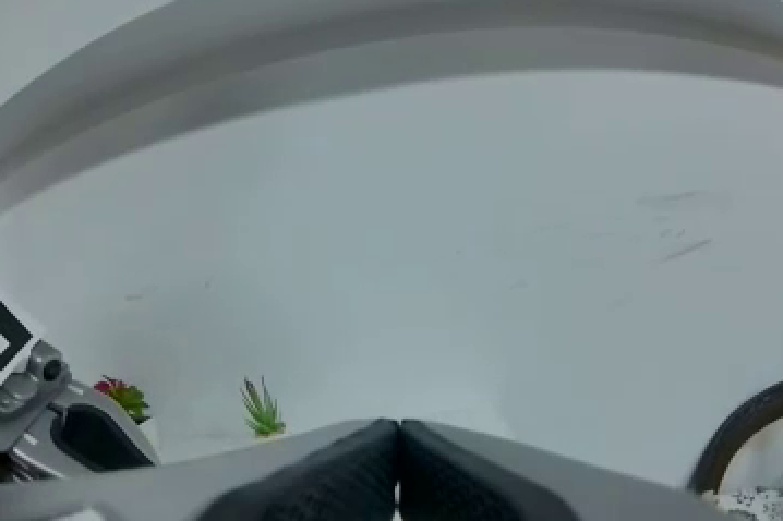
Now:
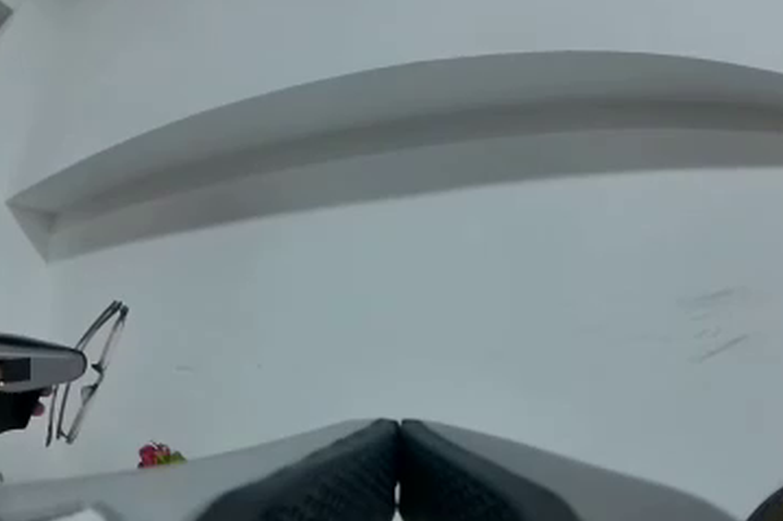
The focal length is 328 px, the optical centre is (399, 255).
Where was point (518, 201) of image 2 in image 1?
[474, 96]
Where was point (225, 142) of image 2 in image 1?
[164, 54]
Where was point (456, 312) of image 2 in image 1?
[412, 211]
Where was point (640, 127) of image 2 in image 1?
[602, 29]
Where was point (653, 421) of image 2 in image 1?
[621, 325]
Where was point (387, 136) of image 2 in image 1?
[334, 35]
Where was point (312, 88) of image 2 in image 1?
out of view
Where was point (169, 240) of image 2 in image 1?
[111, 166]
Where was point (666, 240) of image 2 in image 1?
[629, 141]
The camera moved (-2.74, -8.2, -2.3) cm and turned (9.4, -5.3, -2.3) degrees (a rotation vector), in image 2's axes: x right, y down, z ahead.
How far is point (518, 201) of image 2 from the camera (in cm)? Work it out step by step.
Match in image 1: (474, 96)
Lens distortion: too large to triangulate
Depth ≈ 58.5 cm
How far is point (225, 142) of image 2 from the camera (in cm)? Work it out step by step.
Match in image 1: (164, 54)
Lens distortion: too large to triangulate
Depth ≈ 61.8 cm
